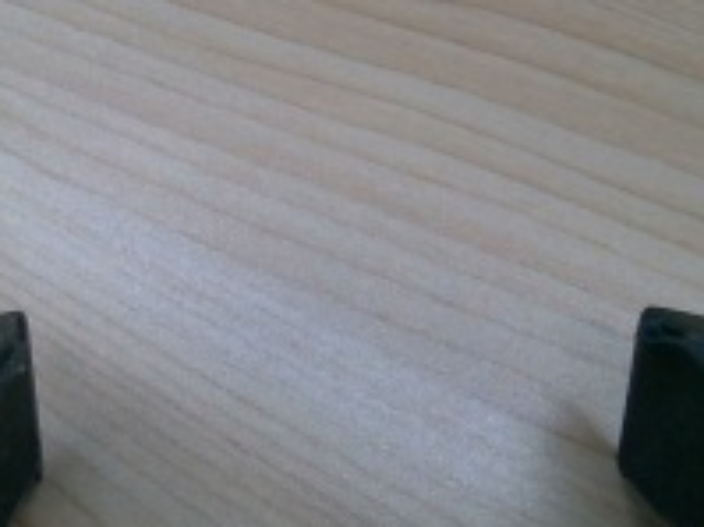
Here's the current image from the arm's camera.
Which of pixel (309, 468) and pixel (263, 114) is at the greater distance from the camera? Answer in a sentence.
Pixel (263, 114) lies farther out.
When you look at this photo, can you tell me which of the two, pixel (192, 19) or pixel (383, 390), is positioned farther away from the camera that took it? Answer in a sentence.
Pixel (192, 19) is farther.
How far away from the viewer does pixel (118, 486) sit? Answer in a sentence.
It's about 10.4 centimeters away.
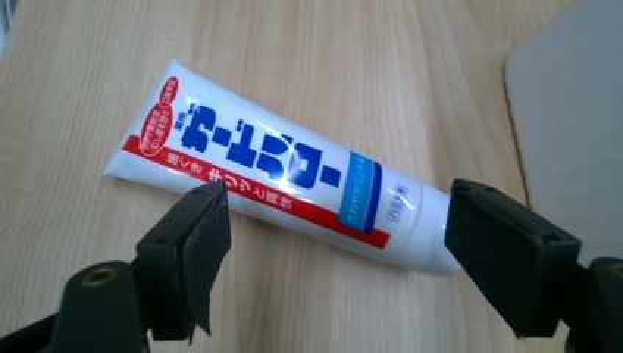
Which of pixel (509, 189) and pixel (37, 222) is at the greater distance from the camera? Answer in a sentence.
Pixel (509, 189) lies farther out.
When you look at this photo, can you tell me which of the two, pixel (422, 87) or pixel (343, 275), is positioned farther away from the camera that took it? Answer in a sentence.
Pixel (422, 87) is farther.
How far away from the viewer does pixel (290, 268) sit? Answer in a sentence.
It's about 14.9 centimeters away.
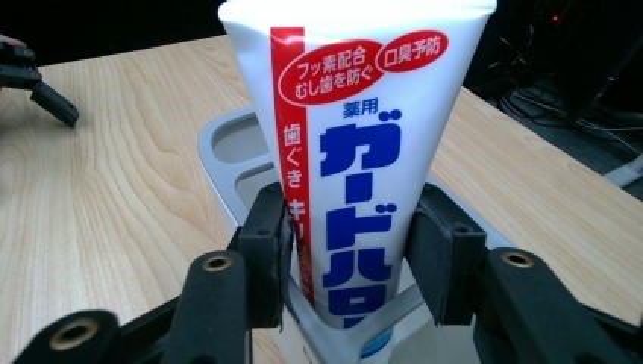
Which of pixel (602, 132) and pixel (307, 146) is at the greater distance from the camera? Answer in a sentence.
Pixel (602, 132) lies farther out.
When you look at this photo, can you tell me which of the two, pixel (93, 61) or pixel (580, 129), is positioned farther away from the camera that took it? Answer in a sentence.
Pixel (580, 129) is farther.
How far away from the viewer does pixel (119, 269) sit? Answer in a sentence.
It's about 22.1 centimeters away.
